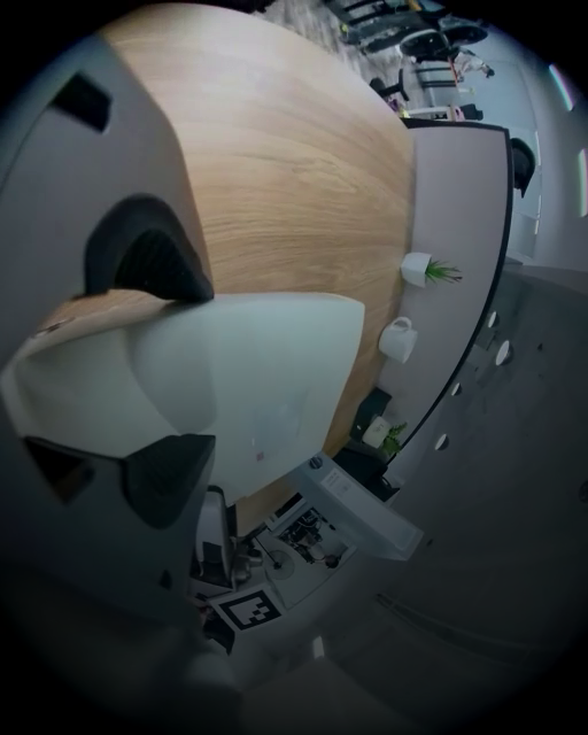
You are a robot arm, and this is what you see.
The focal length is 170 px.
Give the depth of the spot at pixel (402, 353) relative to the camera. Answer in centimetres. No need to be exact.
43
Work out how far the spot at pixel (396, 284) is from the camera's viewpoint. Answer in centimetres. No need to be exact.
40
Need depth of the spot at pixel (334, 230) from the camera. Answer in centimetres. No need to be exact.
19
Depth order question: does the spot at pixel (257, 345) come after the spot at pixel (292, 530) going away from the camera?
No.
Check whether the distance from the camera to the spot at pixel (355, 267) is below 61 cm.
Yes.
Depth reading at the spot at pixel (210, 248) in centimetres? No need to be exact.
12
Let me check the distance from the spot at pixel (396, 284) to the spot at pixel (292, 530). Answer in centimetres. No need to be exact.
189
